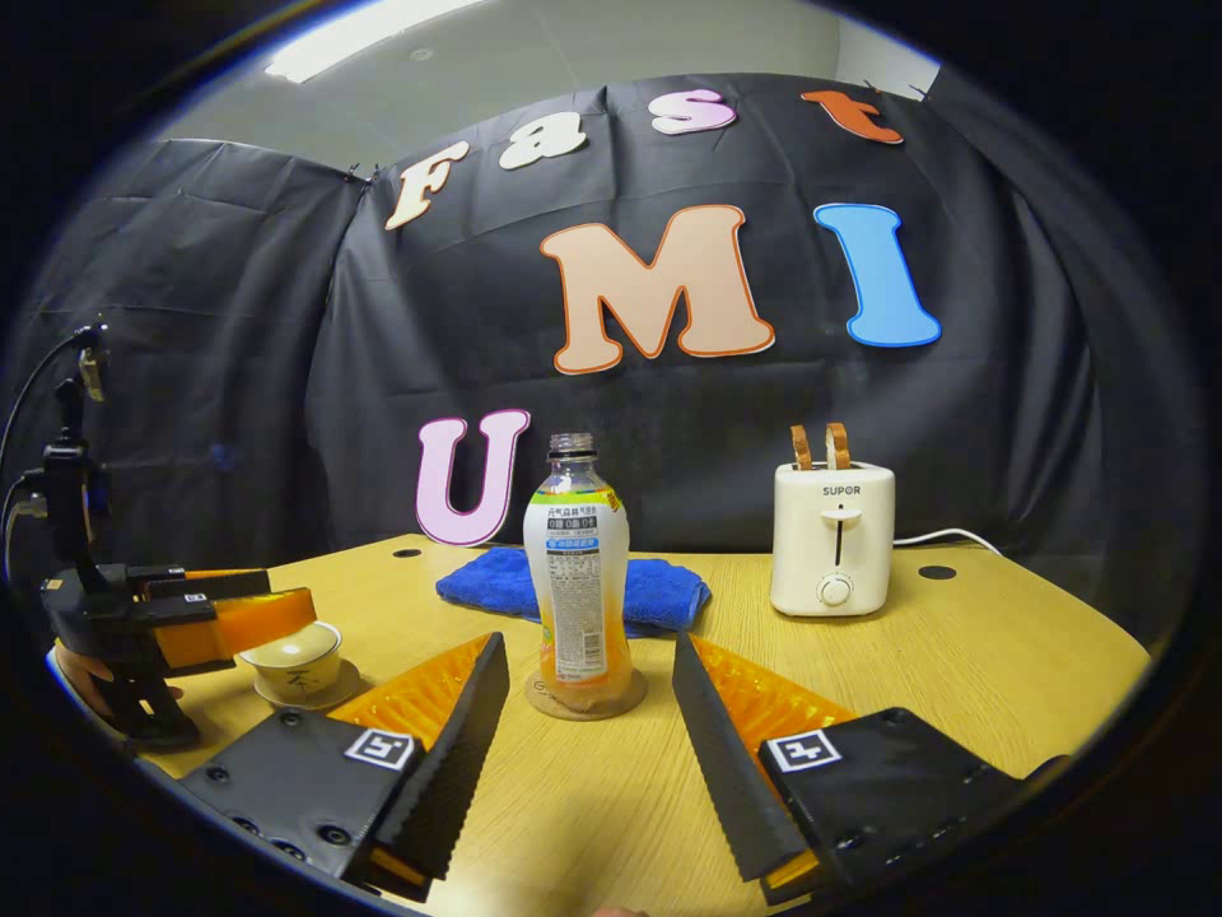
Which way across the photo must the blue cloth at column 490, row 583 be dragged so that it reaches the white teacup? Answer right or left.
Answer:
left
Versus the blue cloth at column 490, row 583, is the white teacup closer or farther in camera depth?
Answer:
closer
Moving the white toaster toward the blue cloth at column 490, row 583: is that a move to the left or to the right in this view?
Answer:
left
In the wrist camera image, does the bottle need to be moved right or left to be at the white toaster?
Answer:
right
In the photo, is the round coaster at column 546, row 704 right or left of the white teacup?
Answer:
right
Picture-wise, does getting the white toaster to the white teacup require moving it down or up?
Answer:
down
